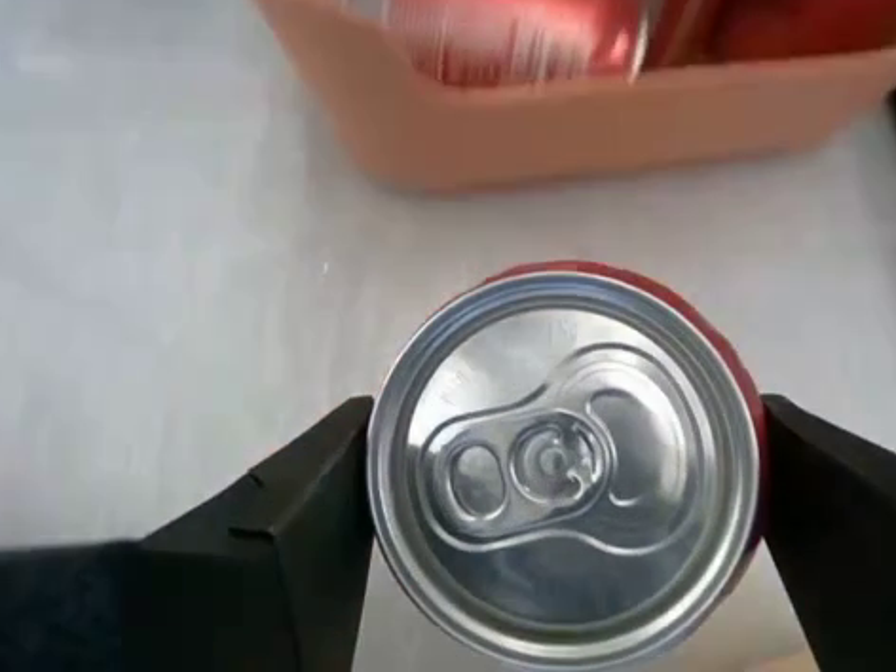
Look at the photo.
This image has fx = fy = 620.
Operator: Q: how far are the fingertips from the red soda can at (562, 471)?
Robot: I estimate 20 mm.
